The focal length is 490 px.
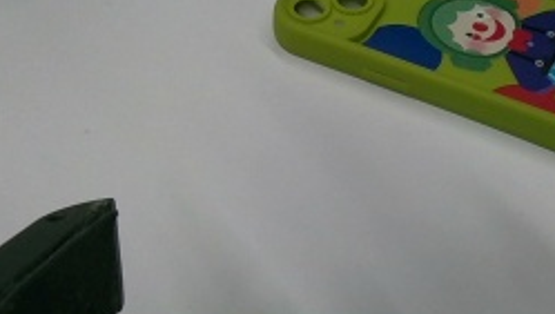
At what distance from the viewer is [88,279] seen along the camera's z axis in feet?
0.259

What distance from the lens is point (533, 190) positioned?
15.7 centimetres

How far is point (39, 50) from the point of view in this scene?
0.212 meters

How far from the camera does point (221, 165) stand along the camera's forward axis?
0.564 ft

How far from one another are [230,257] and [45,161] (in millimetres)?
79

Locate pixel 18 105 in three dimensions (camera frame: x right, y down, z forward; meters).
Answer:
(-0.100, -0.020, 0.195)

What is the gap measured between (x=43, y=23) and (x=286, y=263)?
0.158 meters

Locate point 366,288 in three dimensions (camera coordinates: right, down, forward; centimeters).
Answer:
(2.7, 4.0, 14.3)

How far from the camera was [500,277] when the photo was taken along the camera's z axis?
0.141 meters

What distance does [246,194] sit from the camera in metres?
0.165

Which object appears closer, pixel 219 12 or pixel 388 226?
pixel 388 226

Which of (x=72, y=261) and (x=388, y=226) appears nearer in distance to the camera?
(x=72, y=261)

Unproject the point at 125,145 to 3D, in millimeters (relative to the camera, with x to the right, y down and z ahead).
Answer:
(-55, -4, 180)

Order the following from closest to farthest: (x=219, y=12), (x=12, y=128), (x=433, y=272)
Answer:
(x=433, y=272)
(x=12, y=128)
(x=219, y=12)

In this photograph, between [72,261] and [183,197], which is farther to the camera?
[183,197]

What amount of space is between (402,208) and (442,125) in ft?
0.126

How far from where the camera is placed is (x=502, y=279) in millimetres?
141

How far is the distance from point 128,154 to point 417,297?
111mm

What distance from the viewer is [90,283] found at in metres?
0.079

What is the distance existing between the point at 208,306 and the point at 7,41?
0.153 metres

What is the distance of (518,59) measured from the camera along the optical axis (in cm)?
17.7

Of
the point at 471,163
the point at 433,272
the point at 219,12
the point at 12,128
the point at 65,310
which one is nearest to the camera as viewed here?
the point at 65,310

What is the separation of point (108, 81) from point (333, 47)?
0.091 m
